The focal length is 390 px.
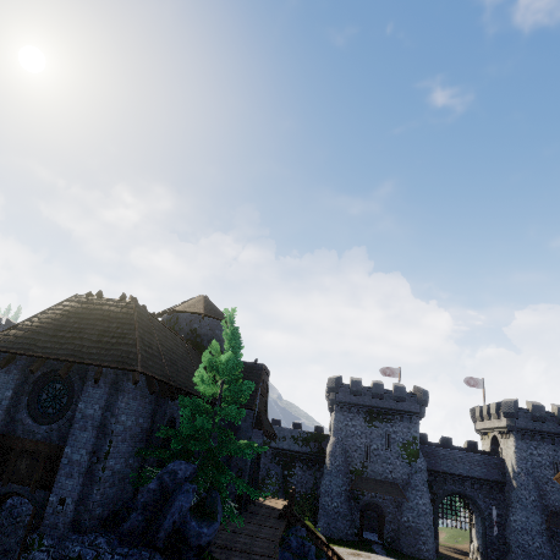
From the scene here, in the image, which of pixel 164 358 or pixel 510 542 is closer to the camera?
pixel 164 358

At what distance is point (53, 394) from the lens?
14572mm

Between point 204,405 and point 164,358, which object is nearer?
point 204,405

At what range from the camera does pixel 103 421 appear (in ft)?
44.8

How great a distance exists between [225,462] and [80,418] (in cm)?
1266

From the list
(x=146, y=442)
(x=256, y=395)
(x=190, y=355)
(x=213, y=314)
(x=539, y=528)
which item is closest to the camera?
(x=146, y=442)

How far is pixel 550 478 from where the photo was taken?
44699 mm

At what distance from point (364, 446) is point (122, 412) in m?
39.4

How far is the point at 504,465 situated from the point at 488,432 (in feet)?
16.7

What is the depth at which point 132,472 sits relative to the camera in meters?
15.2

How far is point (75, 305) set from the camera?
55.3 feet

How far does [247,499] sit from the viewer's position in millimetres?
24115

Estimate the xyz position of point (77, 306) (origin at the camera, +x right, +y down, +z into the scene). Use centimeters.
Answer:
(-907, 124, 1677)

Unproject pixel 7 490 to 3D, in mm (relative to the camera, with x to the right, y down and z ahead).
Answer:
(-9500, 7385, 12988)

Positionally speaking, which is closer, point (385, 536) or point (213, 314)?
point (213, 314)

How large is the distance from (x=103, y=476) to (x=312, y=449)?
40721 mm

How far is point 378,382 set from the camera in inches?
1940

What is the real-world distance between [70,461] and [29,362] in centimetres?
440

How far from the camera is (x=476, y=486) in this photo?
156 feet

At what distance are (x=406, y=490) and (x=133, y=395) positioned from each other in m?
40.6

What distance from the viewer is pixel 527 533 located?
4219 centimetres

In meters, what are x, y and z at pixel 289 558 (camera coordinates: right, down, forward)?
(0.30, 12.19, 17.26)

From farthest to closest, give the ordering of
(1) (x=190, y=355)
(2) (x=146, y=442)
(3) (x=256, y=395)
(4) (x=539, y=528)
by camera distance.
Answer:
(4) (x=539, y=528), (3) (x=256, y=395), (1) (x=190, y=355), (2) (x=146, y=442)
